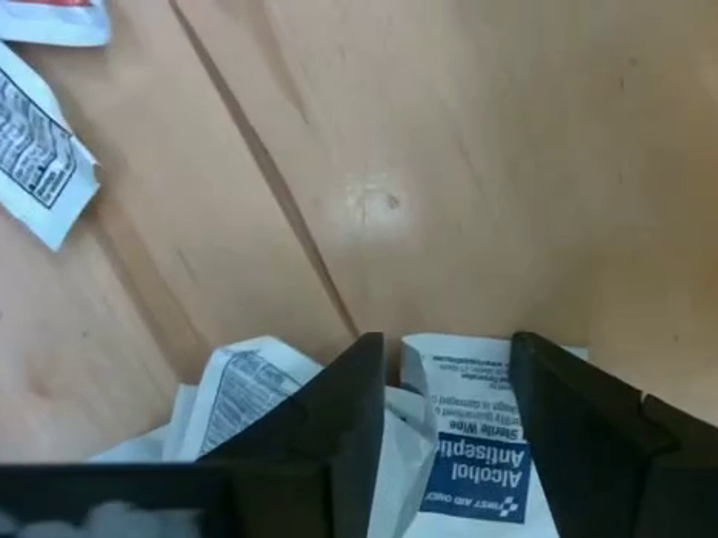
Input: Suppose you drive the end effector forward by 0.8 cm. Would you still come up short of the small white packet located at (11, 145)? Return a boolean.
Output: True
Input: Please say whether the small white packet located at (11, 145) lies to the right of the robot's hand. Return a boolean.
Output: False
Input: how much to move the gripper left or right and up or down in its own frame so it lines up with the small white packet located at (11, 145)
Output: 10.1 cm left, then 4.4 cm up
